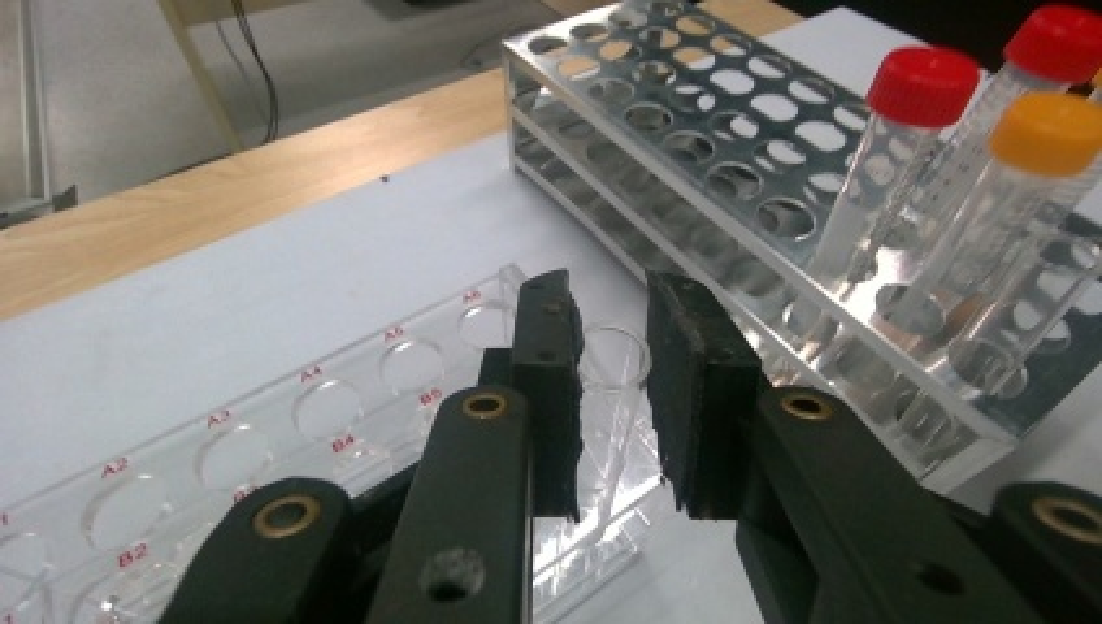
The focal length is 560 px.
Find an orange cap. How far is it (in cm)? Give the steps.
Position in the image: (1046, 136)
Endpoints: (1044, 94), (1044, 175)
Size in the image = 175 - 94 = 81 px
Real size ~ 1.9 cm
Distance from the camera = focal length * real size / size in the image = 560 * 1.9 / 81 = 13.1 cm
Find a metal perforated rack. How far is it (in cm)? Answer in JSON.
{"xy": [682, 136], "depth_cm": 21.4}
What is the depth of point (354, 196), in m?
0.301
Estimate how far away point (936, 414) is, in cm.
15.8
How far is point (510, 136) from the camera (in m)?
0.296
